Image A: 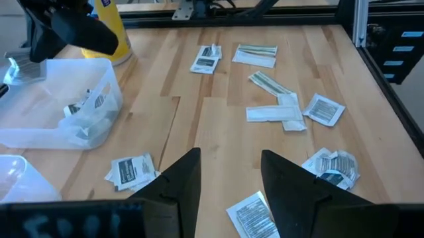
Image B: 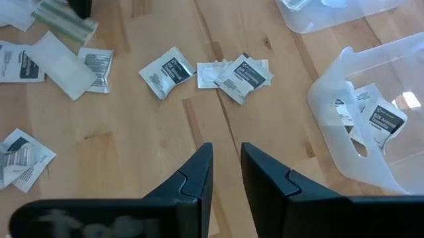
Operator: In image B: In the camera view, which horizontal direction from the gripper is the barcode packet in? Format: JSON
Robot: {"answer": "left"}
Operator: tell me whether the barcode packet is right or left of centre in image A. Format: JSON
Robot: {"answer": "right"}
